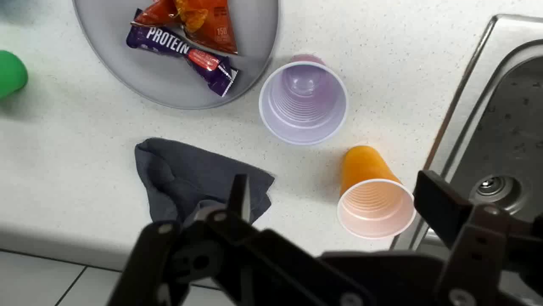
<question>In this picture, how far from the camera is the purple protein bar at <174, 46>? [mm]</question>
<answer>389 mm</answer>
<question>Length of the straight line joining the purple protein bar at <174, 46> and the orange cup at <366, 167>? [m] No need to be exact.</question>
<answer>0.29 m</answer>
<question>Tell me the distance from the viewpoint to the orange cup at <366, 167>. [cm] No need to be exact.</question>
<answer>39 cm</answer>
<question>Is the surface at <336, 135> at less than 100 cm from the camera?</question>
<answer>yes</answer>
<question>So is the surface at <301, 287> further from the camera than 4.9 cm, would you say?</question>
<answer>yes</answer>
